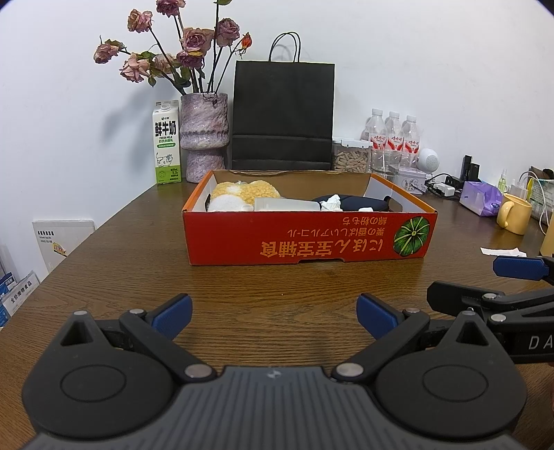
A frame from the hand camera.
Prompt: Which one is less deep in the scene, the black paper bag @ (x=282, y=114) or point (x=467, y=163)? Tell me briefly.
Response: The black paper bag @ (x=282, y=114), it seems.

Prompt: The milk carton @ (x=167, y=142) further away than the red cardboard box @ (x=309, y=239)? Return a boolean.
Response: True

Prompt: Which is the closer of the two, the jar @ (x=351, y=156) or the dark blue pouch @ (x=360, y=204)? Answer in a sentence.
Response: The dark blue pouch is closer to the camera.

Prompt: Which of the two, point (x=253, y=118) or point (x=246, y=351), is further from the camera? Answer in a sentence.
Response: Point (x=253, y=118) is further away.

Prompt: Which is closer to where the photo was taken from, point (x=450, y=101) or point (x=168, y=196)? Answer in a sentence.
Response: It looks like point (x=168, y=196) is nearer.

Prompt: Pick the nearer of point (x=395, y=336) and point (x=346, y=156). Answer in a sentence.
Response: That's point (x=395, y=336).

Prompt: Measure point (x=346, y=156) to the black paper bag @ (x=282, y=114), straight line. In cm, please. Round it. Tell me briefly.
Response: 20 cm

